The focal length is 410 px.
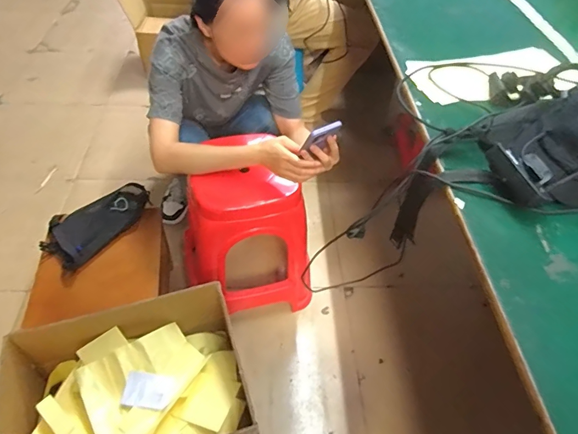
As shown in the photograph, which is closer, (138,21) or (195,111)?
(195,111)

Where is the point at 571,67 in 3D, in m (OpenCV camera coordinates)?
(0.478, -0.252, 0.695)

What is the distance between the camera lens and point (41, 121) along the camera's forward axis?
1.89 m

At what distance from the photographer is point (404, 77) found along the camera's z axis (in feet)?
2.65

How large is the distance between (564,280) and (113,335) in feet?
2.90

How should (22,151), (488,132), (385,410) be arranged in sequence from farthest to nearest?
(22,151)
(385,410)
(488,132)

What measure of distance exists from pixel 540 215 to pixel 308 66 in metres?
1.63

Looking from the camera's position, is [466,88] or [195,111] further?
[195,111]

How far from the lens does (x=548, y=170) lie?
59.0 centimetres

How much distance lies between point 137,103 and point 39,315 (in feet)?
4.43

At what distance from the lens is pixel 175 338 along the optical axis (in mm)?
985

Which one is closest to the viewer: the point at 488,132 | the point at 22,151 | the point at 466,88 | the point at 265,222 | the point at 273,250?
the point at 488,132

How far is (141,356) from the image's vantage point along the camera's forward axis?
3.106 feet

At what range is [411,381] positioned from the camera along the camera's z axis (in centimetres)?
122.6

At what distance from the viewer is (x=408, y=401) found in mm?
1190

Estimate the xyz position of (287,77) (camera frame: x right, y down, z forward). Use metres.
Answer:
(-0.003, -0.410, 1.210)

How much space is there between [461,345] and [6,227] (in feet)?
5.26

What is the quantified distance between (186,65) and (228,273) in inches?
28.44

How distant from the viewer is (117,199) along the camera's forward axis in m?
1.19

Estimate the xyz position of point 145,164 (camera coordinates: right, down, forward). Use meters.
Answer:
(-0.586, -0.214, 1.681)

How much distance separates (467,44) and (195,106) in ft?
2.54

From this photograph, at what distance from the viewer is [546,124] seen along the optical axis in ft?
2.00
